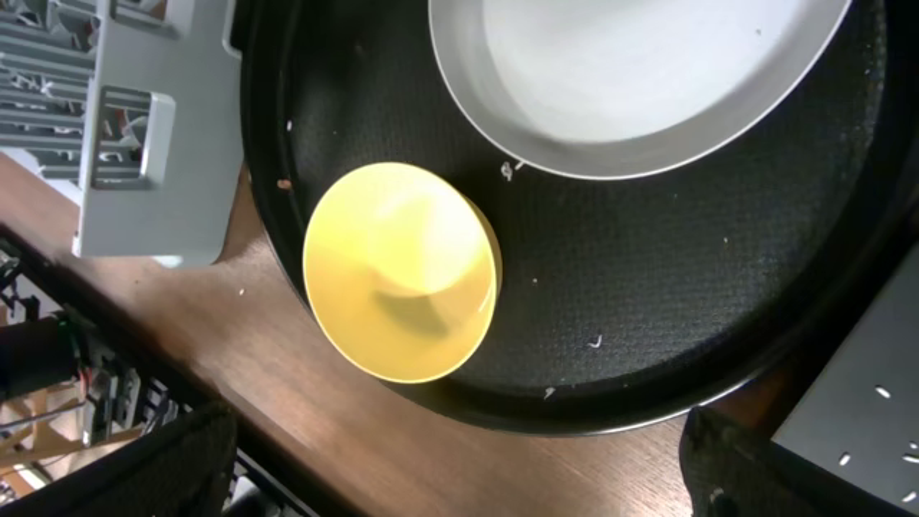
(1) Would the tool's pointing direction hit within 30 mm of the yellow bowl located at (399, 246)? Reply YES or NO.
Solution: NO
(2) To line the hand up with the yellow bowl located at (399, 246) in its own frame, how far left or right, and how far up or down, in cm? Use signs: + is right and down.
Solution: (-3.7, +4.7)
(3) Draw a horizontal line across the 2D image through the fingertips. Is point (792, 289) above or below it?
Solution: above
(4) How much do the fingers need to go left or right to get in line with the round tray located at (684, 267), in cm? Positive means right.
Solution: +11.7
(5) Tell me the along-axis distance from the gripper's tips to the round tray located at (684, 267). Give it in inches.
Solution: 5.7
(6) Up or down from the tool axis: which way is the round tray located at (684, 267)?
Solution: down
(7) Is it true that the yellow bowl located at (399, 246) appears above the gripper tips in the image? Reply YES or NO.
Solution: YES
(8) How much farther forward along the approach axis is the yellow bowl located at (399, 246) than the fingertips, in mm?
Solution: 203
